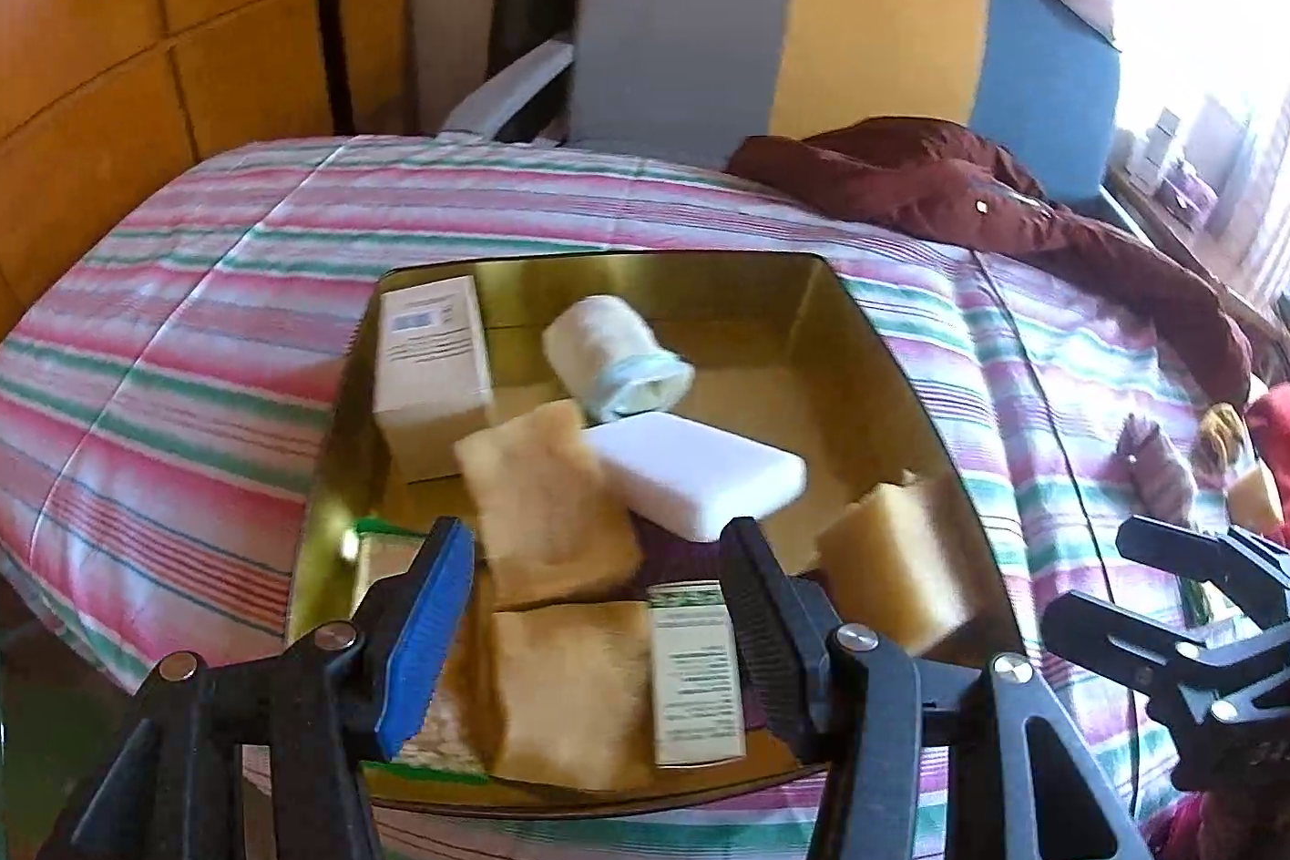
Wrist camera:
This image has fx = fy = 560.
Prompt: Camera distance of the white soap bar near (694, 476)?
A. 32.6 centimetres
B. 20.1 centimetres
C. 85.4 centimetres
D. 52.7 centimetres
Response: B.

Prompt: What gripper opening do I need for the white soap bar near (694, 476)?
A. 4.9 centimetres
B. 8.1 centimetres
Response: B.

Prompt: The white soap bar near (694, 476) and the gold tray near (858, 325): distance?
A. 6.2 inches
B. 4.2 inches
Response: A.

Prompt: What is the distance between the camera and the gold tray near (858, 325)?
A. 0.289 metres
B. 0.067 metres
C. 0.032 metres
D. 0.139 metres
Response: A.

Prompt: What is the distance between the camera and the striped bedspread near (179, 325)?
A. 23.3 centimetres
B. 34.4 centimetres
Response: B.

